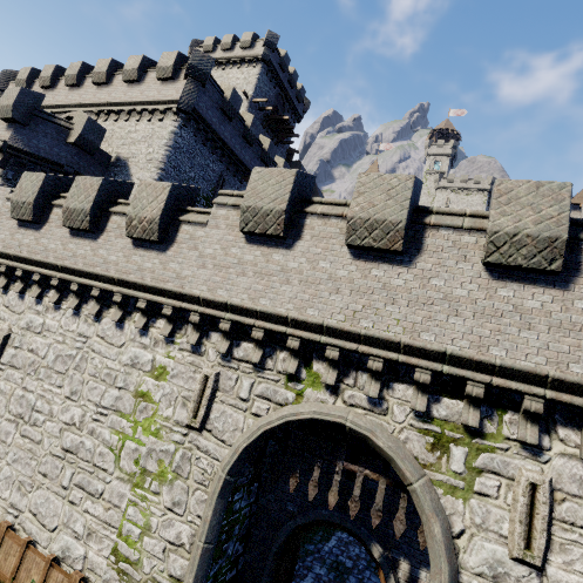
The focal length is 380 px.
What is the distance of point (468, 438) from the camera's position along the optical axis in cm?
763

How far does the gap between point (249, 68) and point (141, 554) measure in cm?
4173

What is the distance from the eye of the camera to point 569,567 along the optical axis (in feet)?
21.8

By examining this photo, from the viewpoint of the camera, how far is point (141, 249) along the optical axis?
458 inches

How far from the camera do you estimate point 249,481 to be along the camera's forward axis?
34.8 feet

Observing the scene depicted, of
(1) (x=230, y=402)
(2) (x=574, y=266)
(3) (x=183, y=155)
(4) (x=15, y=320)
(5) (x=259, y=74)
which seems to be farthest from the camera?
(5) (x=259, y=74)

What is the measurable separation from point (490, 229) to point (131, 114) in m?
24.5

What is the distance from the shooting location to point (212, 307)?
10.2 metres

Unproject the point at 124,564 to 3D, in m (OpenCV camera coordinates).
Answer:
(-4.01, 6.56, 9.78)

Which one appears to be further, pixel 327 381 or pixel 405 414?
pixel 327 381

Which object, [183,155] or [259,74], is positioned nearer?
[183,155]

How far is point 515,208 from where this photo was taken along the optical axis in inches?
288

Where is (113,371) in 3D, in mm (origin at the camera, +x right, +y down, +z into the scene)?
(-5241, 2297, 11467)

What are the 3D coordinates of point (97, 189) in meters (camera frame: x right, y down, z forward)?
(-6.36, -3.41, 12.34)

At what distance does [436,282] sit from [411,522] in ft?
20.6

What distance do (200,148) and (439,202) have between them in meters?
64.2

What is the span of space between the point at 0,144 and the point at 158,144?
8025 mm

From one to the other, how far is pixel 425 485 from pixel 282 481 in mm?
5044

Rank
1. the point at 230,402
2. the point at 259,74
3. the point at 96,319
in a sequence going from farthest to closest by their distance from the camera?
the point at 259,74
the point at 96,319
the point at 230,402

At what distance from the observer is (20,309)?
13.8 meters

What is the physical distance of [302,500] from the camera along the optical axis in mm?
11010

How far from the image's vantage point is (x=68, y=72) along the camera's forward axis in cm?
2672

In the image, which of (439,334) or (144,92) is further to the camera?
(144,92)
